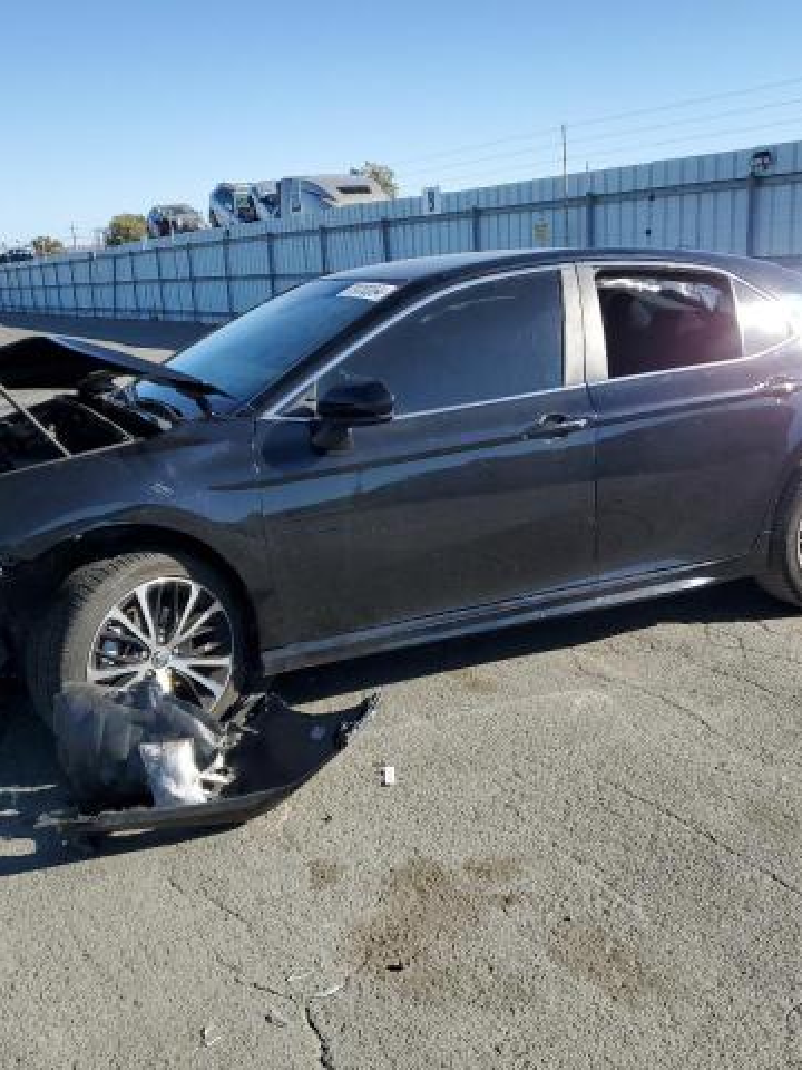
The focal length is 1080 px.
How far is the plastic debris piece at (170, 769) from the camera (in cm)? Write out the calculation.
Opposite edges: (167, 740), (182, 806)
True size ≈ 21.6 cm
Size in pixels = √((182 − 167)² + (806 − 740)²) = 68 px
Depth = focal length × true size / size in pixels = 1080 × 21.6 / 68 = 343.1 cm
